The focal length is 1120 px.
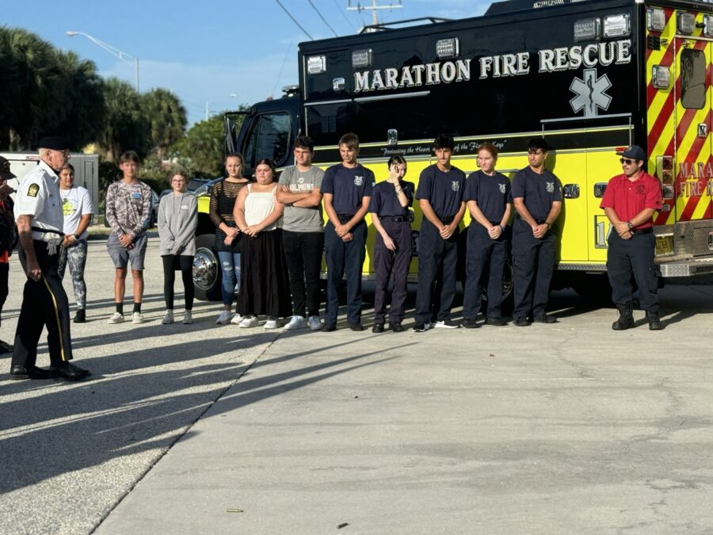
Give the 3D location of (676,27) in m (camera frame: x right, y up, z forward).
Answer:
(3.17, 2.37, 11.03)

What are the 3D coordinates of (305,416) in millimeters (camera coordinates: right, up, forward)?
(-327, -953, 7145)

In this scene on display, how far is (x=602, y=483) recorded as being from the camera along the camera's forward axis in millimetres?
5449

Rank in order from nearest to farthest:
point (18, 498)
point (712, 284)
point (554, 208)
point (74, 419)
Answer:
point (18, 498)
point (74, 419)
point (554, 208)
point (712, 284)

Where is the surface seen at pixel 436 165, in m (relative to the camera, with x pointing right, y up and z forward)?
(0.81, 1.02, 11.19)

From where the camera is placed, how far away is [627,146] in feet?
35.2

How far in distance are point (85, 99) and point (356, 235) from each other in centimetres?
4666

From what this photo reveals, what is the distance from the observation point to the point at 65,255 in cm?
1205

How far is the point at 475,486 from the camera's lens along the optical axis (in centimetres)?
545

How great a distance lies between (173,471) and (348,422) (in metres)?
1.43

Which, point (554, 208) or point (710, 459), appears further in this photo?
point (554, 208)

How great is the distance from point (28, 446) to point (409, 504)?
7.99 ft

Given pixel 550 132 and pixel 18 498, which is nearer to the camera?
pixel 18 498

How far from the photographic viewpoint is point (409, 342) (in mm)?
10391

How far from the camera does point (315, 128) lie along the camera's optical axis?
511 inches

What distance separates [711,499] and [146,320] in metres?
8.26

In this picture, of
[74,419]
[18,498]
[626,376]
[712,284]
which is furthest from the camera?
[712,284]

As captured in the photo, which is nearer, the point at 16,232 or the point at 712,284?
the point at 16,232

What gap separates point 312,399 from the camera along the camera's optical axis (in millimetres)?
7711

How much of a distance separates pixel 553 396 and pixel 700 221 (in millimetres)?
4587

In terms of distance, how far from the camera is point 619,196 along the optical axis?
1063 centimetres

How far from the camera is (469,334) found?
1088cm

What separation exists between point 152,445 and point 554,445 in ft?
7.48
